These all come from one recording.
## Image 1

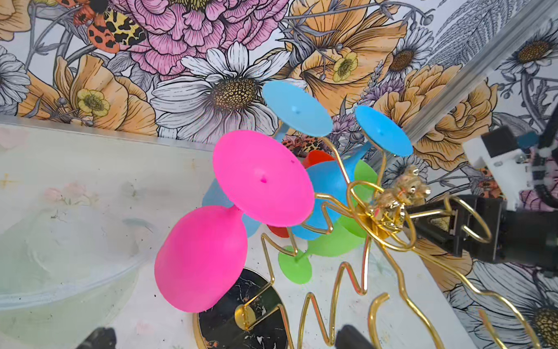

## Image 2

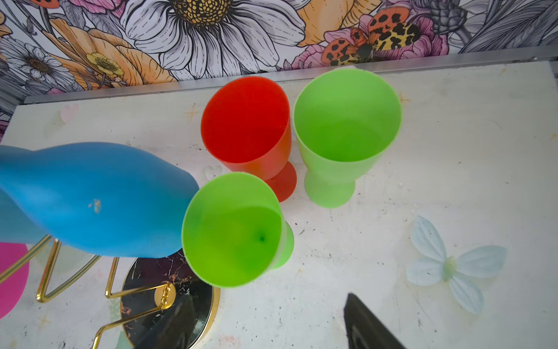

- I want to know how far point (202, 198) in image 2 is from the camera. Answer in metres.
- About 0.173m.
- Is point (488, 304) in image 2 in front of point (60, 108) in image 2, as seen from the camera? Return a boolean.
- true
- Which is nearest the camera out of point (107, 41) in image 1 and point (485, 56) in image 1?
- Pretty sure it's point (107, 41) in image 1.
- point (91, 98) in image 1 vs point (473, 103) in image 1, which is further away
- The farther one is point (473, 103) in image 1.
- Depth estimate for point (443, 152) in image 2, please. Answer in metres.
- Around 0.316m.
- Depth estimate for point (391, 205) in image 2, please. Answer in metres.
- About 0.302m.
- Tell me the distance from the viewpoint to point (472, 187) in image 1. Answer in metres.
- Its depth is about 0.800m.
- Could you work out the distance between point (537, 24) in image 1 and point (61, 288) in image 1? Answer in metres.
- ~1.031m
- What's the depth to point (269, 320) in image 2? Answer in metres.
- 0.274m from the camera.
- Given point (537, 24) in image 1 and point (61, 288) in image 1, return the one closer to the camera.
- It looks like point (61, 288) in image 1 is nearer.
